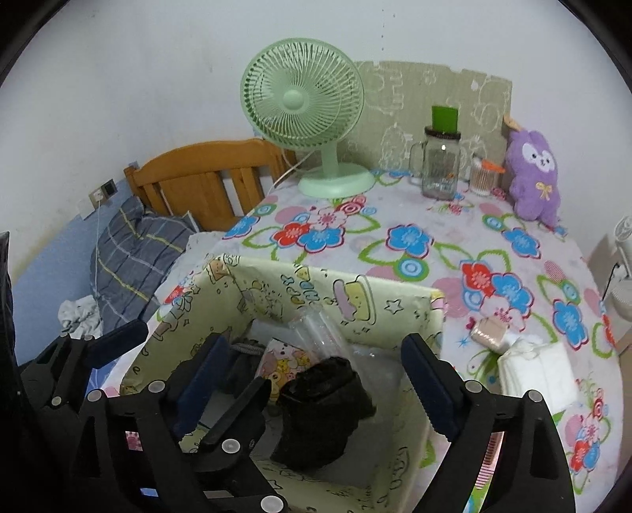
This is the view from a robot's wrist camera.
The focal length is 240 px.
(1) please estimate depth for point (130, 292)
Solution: About 68.3 centimetres
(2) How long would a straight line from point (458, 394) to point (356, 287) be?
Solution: About 11.6 centimetres
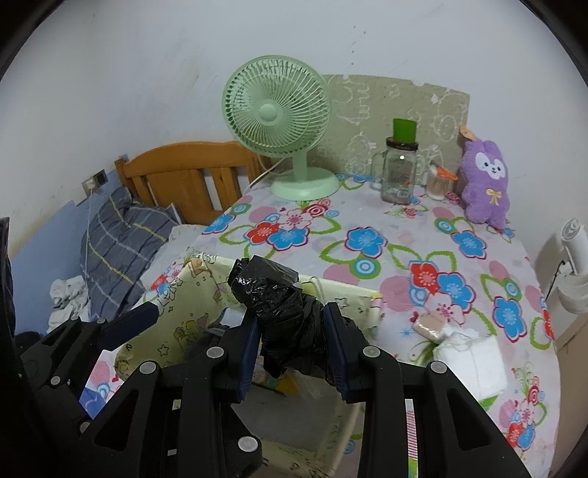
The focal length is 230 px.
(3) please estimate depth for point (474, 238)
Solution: About 35.2 centimetres
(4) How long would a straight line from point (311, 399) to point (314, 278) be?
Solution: About 12.6 centimetres
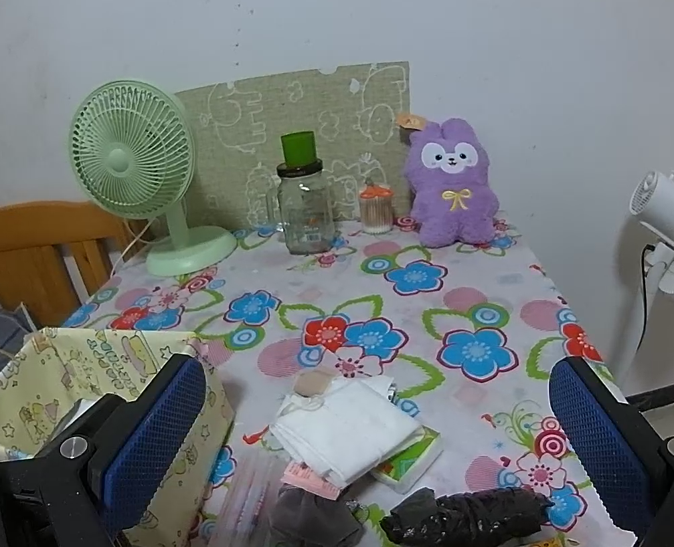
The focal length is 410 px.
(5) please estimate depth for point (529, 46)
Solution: About 58.9 centimetres
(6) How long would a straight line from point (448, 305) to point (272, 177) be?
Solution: About 43.7 centimetres
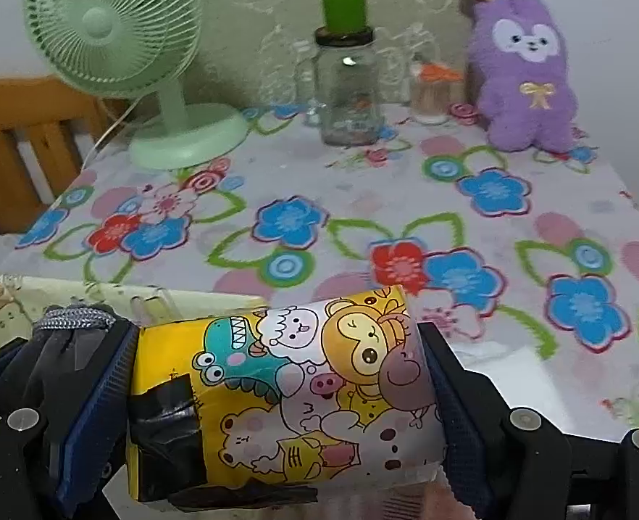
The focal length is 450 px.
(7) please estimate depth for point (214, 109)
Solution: About 61.9 centimetres
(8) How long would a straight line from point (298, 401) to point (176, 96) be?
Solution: About 54.0 centimetres
